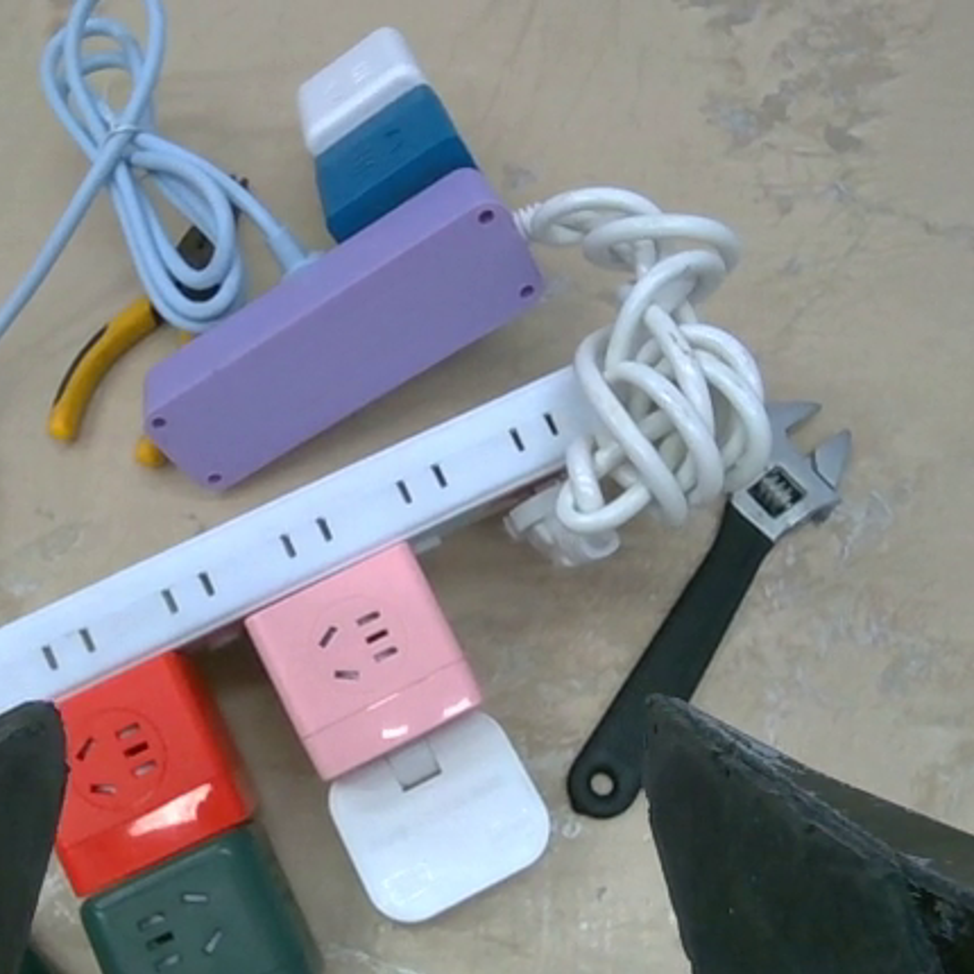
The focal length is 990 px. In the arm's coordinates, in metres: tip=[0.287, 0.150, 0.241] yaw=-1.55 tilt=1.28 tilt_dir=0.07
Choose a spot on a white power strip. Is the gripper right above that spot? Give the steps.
White power strip: at (402, 497)
Where the gripper would land: (430, 897)
Error right in the picture ≈ -0.004 m
Error up in the picture ≈ 0.119 m
Picture right, in the arm's axes = (cos(yaw), sin(yaw)) = (cos(-1.55), sin(-1.55)) = (0.021, -1.000)
Picture up, in the arm's axes = (-sin(yaw), cos(yaw)) = (1.000, 0.021)
Move = error right * picture right + error up * picture up = -0.004 * (0.021, -1.000) + 0.119 * (1.000, 0.021) = (0.119, 0.006) m
Goal = tip + move = (0.287, 0.150) + (0.119, 0.006) = (0.406, 0.156) m
Length of the move = sqrt(0.119^2 + 0.006^2) = 0.119 m
Lined up (within 0.02 m)? 0.119 >= 0.02, so no
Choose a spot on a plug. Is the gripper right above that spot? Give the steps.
Plug: at (361, 655)
Where the gripper would land: (430, 897)
Error right in the picture ≈ -0.019 m
Error up in the picture ≈ 0.069 m
Picture right, in the arm's axes = (cos(yaw), sin(yaw)) = (cos(-1.55), sin(-1.55)) = (0.021, -1.000)
Picture up, in the arm's axes = (-sin(yaw), cos(yaw)) = (1.000, 0.021)
Move = error right * picture right + error up * picture up = -0.019 * (0.021, -1.000) + 0.069 * (1.000, 0.021) = (0.069, 0.020) m
Goal = tip + move = (0.287, 0.150) + (0.069, 0.020) = (0.356, 0.170) m
Length of the move = sqrt(0.069^2 + 0.020^2) = 0.072 m
Lined up (within 0.02 m)? 0.072 >= 0.02, so no
